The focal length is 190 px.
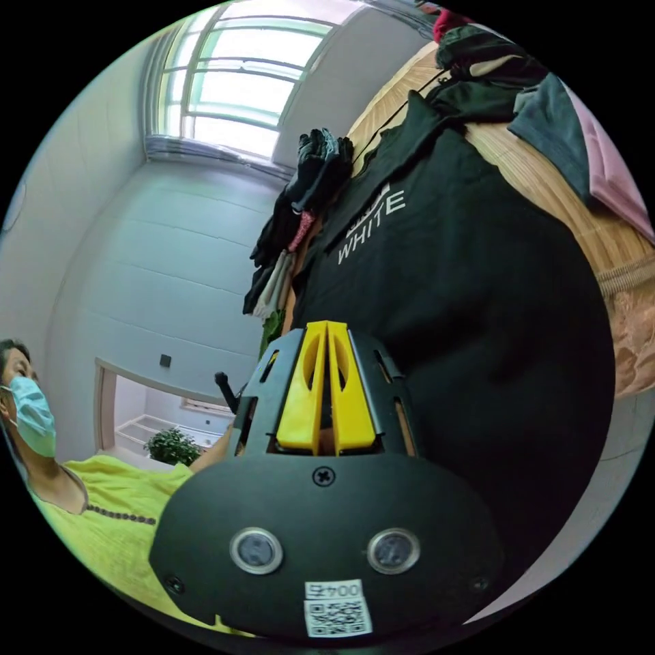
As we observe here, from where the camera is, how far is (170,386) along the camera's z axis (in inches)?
68.95

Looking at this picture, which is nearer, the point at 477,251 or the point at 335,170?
the point at 477,251

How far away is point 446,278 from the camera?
18.4 centimetres

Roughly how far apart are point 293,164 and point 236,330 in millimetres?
2690

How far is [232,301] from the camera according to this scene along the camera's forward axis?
7.221 feet

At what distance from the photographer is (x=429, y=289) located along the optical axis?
8.17 inches

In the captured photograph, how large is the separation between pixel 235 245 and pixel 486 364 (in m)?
2.884

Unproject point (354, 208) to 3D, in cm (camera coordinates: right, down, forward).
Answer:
(7.6, -36.9, 49.0)

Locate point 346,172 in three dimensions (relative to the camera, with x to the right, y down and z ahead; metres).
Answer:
(0.085, -0.742, 0.697)

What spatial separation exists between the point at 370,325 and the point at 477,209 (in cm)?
22.6

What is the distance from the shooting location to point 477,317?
146mm

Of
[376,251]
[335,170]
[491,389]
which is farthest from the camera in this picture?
[335,170]

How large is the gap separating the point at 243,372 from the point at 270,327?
1250 mm

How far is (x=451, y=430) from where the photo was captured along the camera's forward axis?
5.69 inches

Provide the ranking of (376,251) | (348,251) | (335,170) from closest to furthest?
1. (376,251)
2. (348,251)
3. (335,170)

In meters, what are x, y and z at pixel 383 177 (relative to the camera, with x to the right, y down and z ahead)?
(0.130, -0.373, 0.357)

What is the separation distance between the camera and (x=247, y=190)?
2450 mm

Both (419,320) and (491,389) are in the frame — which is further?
(419,320)

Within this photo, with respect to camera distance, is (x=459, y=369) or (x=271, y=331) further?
(x=271, y=331)

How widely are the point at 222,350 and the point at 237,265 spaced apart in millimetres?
1134

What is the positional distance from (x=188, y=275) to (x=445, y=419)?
2788 mm

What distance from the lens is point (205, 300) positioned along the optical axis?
81.21 inches

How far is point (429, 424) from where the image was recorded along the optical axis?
0.167m
